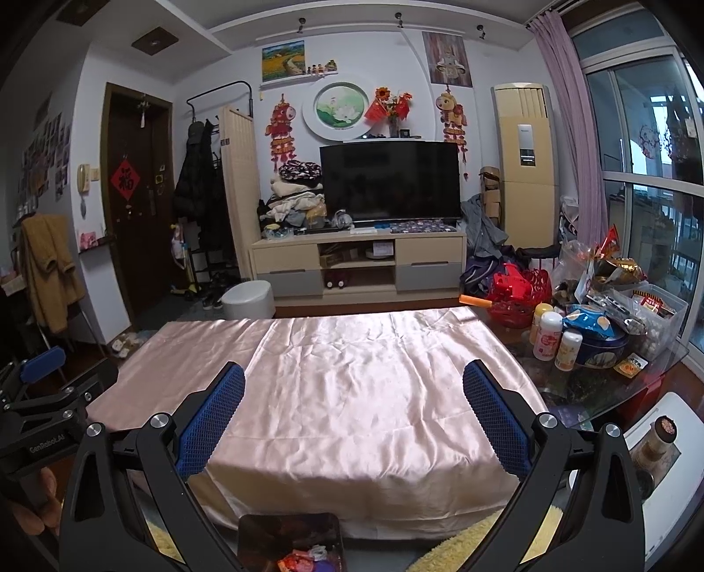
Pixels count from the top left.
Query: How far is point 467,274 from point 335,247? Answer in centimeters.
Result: 92.4 centimeters.
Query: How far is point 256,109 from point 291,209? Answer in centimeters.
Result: 105.2 centimeters.
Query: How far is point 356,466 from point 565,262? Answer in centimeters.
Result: 80.2 centimeters.
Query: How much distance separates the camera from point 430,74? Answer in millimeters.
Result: 1712 millimeters.
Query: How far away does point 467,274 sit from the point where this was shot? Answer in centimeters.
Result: 170.4 centimeters.
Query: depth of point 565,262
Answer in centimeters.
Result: 64.3 centimeters.
